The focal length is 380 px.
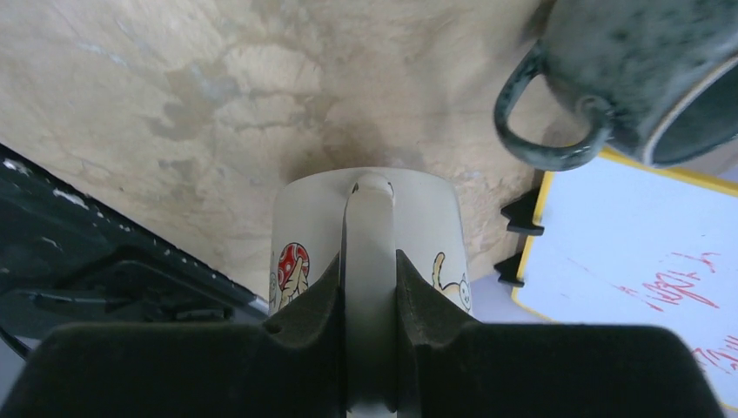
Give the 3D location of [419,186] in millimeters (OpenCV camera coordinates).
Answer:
(19, -13, 169)

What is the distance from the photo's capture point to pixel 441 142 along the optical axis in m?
0.249

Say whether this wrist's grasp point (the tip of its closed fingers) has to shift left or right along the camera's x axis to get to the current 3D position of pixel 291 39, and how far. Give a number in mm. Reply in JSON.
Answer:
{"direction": "left", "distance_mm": 34}

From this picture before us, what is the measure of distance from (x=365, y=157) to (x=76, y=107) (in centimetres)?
14.3

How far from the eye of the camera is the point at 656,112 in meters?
0.140

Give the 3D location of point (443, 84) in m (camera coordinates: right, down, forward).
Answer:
(0.037, -0.072, 0.208)

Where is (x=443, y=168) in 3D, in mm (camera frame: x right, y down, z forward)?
(48, -34, 273)

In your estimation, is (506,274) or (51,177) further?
(506,274)

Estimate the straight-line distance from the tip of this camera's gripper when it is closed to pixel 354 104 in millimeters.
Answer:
89

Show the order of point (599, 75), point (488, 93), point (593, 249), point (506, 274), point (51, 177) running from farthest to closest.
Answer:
point (506, 274), point (593, 249), point (488, 93), point (51, 177), point (599, 75)

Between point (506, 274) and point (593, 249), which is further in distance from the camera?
point (506, 274)

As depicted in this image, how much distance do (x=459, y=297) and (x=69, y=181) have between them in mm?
192

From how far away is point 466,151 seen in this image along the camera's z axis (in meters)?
0.266

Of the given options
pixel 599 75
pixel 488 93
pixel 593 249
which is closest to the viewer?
pixel 599 75

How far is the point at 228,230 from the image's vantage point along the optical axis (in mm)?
249

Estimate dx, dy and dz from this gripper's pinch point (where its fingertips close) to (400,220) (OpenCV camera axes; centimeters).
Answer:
(1.2, -1.3, 0.8)

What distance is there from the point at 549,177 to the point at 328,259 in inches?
7.96

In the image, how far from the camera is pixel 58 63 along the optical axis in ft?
0.454

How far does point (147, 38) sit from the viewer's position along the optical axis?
0.141 m

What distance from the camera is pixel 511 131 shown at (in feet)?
0.581

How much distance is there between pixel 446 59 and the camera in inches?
7.71

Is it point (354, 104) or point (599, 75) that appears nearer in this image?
point (599, 75)

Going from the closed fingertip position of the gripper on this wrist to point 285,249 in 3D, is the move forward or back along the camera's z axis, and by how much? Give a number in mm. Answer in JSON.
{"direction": "forward", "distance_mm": 26}

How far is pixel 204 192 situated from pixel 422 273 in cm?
13.6

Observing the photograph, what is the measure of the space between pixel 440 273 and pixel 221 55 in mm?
129

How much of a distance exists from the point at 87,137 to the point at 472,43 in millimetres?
186

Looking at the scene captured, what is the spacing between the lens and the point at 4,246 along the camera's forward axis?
0.192 meters
